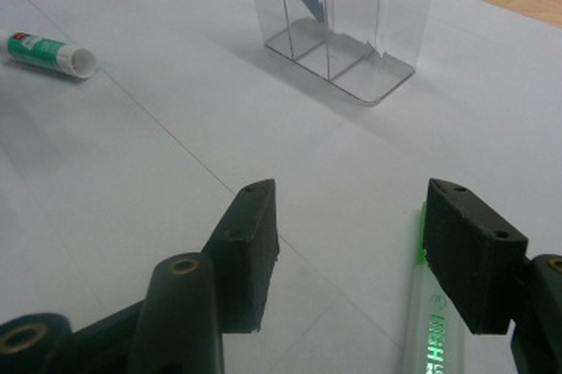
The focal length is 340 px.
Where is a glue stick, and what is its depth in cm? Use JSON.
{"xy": [46, 53], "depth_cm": 27.6}
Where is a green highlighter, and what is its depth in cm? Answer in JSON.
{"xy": [428, 334], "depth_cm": 14.8}
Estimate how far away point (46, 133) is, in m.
0.255
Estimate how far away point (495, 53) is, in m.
0.276
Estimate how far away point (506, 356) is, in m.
0.154
